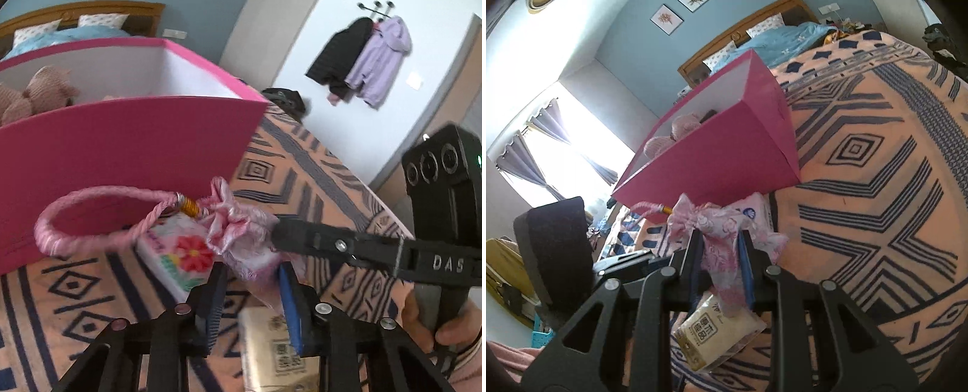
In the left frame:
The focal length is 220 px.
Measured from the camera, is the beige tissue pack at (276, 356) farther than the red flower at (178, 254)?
No
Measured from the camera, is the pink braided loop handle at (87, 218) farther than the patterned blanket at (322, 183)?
No
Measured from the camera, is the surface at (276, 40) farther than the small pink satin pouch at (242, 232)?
Yes
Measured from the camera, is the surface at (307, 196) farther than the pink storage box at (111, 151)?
Yes
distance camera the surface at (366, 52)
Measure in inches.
Around 38.0 in
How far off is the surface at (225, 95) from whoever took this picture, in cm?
Around 19.1 cm
